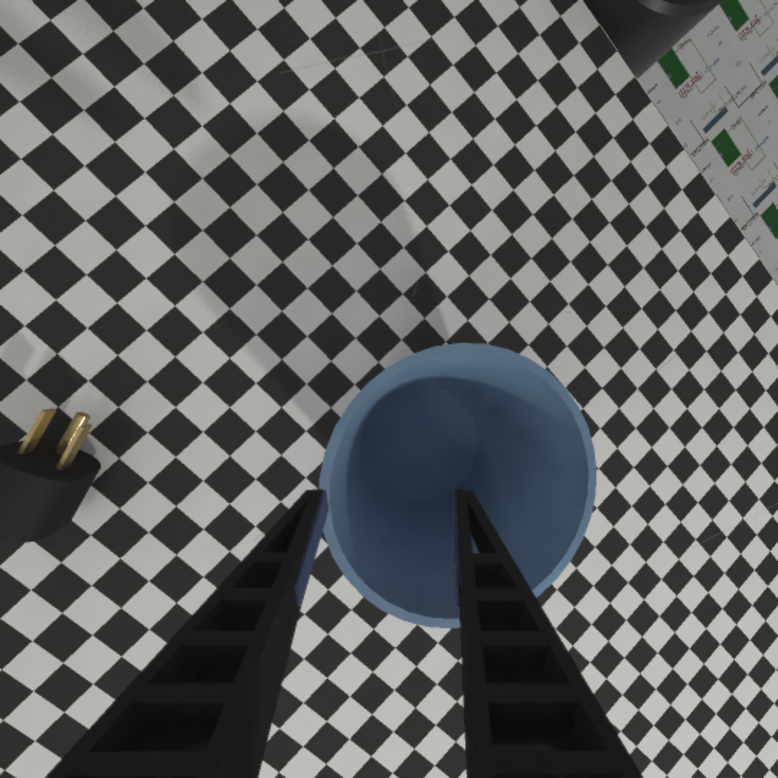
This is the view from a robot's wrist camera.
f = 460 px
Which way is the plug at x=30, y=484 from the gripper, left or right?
left

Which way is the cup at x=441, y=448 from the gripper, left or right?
right

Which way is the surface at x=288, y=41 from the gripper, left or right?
left

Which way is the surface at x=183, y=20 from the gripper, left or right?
left

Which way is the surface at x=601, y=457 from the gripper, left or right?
right

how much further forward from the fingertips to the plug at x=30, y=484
about 1.5 in

